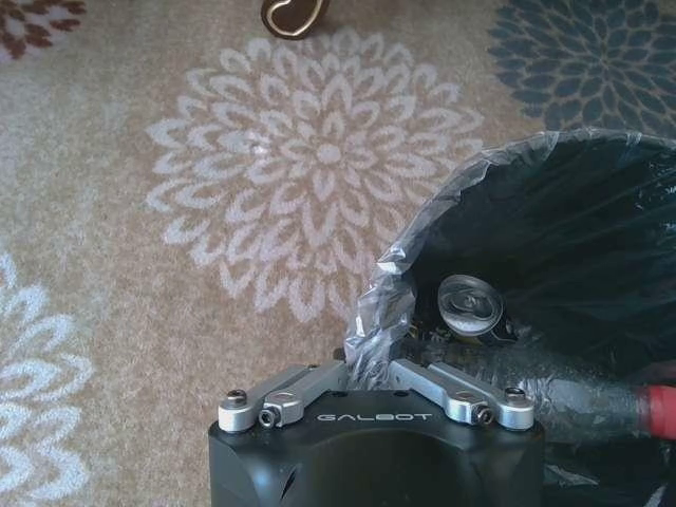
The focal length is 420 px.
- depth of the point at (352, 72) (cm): 59.1
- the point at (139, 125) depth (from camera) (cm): 52.7
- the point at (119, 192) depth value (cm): 49.3
